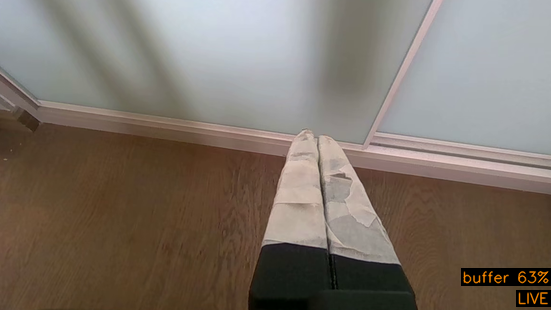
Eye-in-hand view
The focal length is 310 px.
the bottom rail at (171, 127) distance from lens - 76.1 centimeters
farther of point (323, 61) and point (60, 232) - Point (60, 232)
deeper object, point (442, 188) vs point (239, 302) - Point (442, 188)
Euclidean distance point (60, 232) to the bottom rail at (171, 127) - 34.2 centimeters
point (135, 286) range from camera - 64.9 centimeters
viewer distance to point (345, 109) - 58.6 centimeters
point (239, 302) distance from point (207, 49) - 49.8 centimeters
